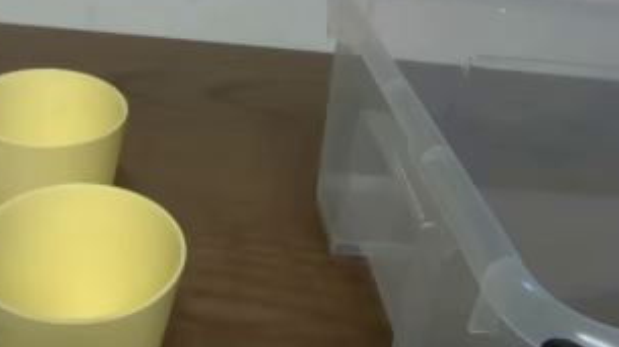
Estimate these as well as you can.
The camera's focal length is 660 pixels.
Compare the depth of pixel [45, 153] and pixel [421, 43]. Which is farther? pixel [421, 43]
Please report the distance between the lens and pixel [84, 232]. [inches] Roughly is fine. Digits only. 10
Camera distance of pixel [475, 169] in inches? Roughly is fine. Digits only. 18
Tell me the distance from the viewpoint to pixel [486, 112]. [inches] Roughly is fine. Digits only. 17
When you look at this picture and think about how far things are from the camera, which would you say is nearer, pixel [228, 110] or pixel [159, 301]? pixel [159, 301]
